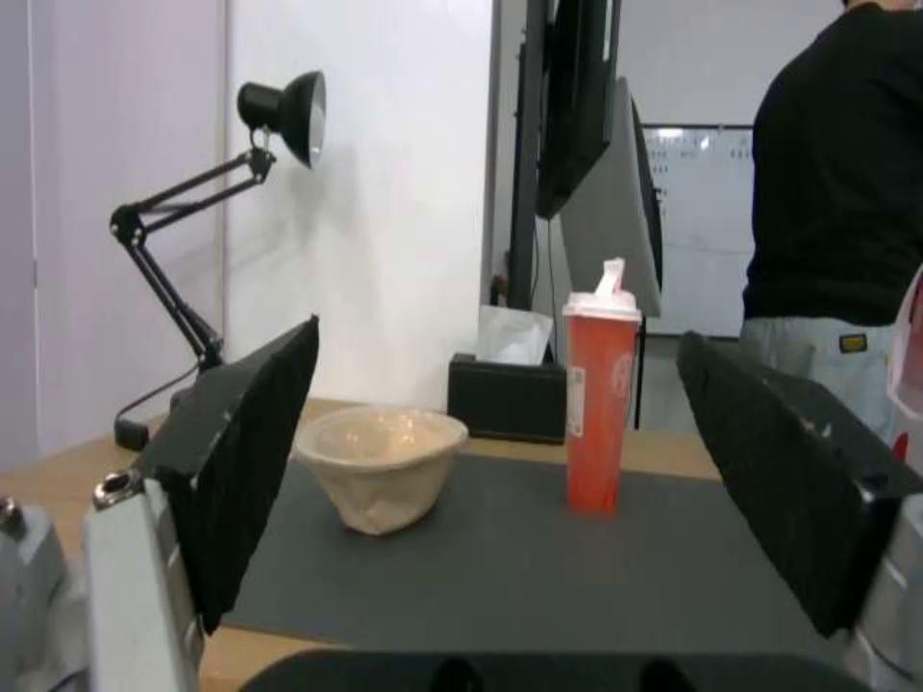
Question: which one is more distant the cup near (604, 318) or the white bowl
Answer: The cup is farther.

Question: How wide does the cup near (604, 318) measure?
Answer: Probably around 6.7 cm.

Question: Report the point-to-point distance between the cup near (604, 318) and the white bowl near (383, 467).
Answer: I get 25.7 cm.

